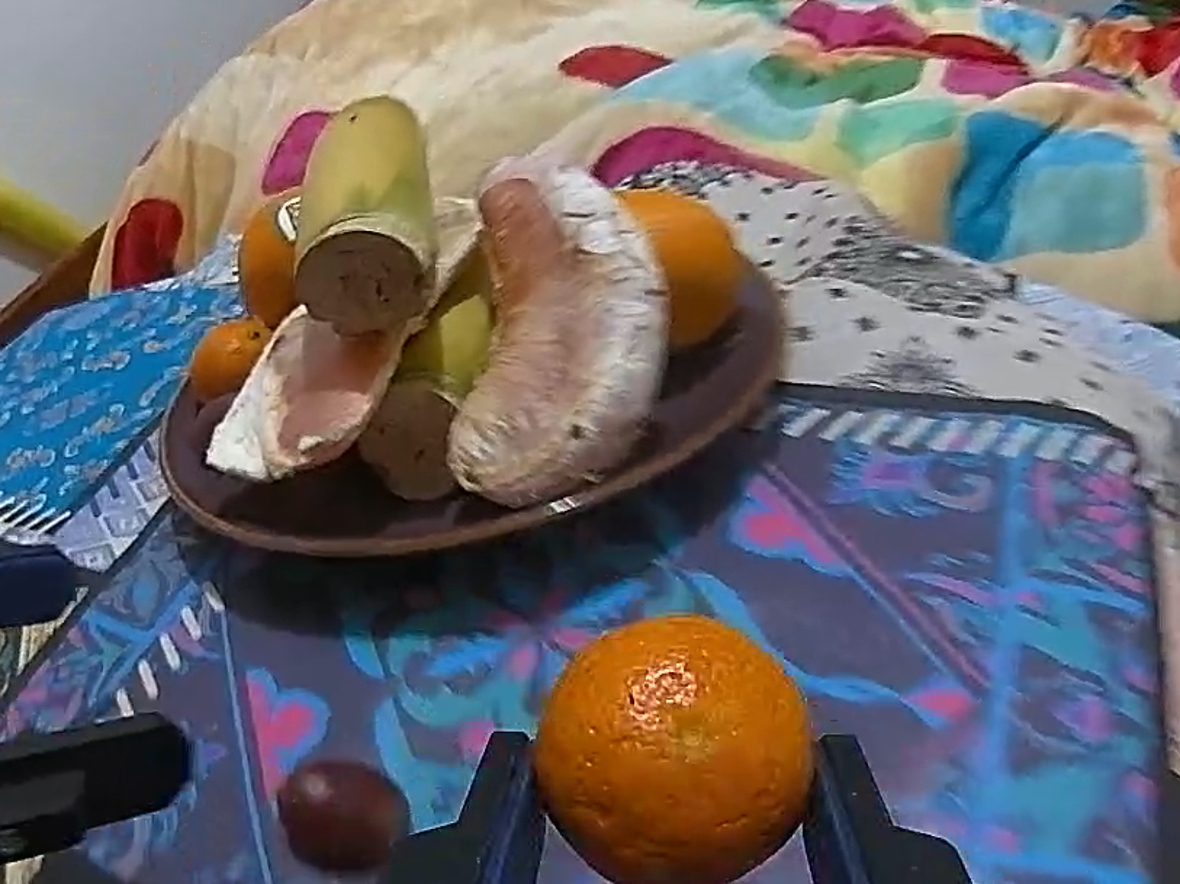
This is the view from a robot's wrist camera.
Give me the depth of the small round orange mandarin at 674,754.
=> 10.4 cm.
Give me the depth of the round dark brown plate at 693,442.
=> 20.8 cm.
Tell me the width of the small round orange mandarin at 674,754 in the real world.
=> 3.5 cm.
